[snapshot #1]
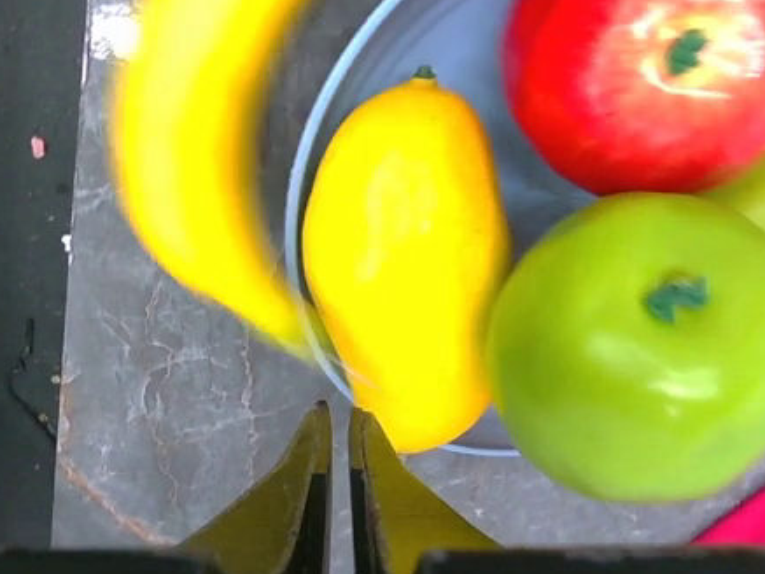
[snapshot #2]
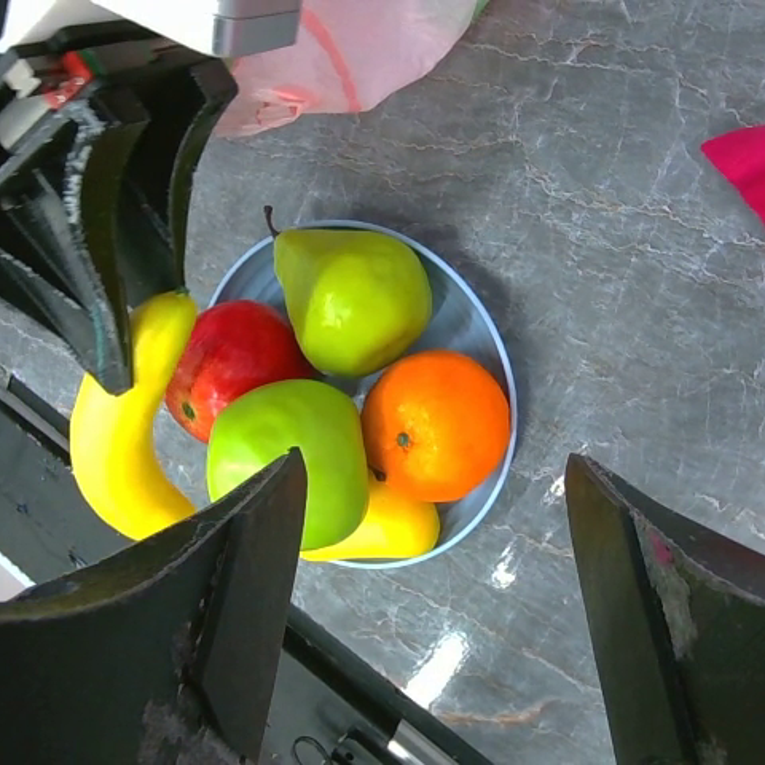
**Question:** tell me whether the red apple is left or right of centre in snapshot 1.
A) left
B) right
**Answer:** B) right

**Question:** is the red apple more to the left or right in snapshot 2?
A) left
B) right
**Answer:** A) left

